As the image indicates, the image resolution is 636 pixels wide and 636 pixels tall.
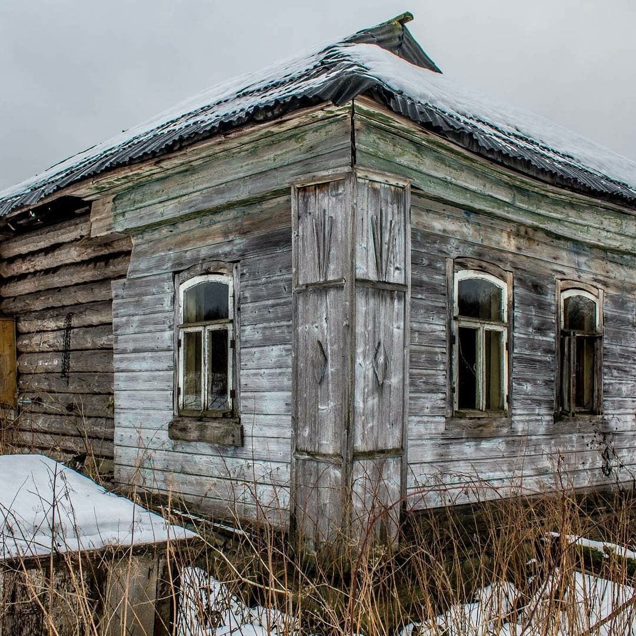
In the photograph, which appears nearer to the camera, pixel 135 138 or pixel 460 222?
pixel 460 222

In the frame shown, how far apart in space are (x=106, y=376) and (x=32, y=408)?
186cm

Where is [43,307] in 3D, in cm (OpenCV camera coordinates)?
(-330, -12, 795)

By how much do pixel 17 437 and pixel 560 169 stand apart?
22.6 ft

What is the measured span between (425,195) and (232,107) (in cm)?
170

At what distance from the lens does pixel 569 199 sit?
6500 millimetres

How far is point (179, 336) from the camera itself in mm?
5953

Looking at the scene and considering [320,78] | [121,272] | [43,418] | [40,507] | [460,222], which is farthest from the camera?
[43,418]

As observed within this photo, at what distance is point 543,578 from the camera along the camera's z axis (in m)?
4.07

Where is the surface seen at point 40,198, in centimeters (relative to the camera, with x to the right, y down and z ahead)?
(-288, -124, 685)

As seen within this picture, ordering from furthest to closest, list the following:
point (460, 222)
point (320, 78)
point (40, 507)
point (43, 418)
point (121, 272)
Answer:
point (43, 418) > point (121, 272) > point (460, 222) > point (320, 78) > point (40, 507)

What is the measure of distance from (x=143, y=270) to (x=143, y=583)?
4209mm

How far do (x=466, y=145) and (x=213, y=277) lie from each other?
234 cm

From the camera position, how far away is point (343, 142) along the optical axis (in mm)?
4691

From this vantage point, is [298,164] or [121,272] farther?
[121,272]

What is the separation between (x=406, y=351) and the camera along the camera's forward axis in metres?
4.83

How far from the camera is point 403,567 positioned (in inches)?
183

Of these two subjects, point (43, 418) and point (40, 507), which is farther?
point (43, 418)

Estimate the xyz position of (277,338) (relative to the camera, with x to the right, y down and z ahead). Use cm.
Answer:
(-32, 16, 511)

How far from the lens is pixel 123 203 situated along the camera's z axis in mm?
6562

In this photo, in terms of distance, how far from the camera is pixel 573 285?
6625 mm

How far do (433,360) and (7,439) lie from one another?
5.65m

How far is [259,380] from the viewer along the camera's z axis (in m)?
5.21
